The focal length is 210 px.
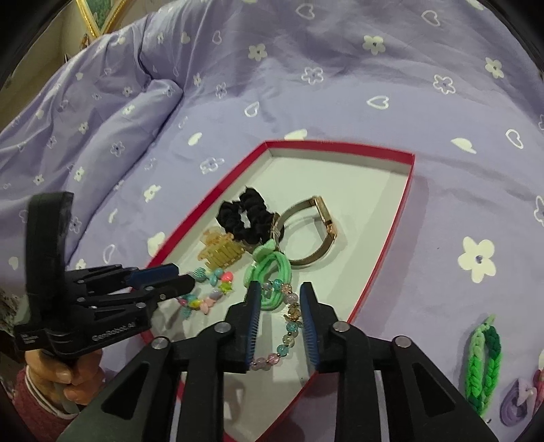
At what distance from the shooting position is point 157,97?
473 mm

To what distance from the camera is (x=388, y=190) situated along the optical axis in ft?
0.606

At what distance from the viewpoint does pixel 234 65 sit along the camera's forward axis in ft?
1.178

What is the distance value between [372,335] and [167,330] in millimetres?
188

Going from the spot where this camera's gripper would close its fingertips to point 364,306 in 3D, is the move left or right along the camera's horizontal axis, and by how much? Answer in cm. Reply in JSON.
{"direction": "right", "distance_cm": 6.2}

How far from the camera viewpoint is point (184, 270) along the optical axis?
22.1 centimetres

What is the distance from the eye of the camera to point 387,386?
0.057 metres

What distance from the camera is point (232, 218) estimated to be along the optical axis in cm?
22.1

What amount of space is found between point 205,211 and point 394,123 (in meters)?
0.274

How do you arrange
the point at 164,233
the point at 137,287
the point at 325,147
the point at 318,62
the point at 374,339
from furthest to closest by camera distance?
the point at 318,62 > the point at 164,233 > the point at 325,147 > the point at 137,287 > the point at 374,339

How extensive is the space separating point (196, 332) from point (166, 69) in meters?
0.778

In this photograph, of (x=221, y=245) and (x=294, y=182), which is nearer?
(x=221, y=245)

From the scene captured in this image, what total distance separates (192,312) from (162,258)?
0.275ft

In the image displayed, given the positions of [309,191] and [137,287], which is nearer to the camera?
[137,287]

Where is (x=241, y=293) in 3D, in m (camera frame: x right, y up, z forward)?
(-0.030, -0.053, 0.178)

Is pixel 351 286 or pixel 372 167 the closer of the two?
pixel 351 286

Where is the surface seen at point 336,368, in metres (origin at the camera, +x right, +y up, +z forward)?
(0.023, -0.053, 0.067)

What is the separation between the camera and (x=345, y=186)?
0.208 meters

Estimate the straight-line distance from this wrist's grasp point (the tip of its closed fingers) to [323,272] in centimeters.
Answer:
4.9

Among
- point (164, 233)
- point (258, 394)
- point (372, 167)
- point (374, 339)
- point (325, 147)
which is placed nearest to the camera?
point (374, 339)

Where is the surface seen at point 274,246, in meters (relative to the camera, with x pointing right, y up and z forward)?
(-0.001, -0.011, 0.170)

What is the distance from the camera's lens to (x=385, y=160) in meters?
0.193

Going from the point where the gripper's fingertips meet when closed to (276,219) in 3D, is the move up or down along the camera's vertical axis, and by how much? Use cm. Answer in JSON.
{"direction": "up", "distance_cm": 5.0}

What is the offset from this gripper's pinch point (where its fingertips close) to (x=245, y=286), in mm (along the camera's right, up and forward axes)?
(-27, -7, 39)

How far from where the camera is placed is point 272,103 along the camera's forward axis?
335 mm

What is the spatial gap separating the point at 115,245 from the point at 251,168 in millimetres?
281

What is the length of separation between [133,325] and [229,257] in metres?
0.111
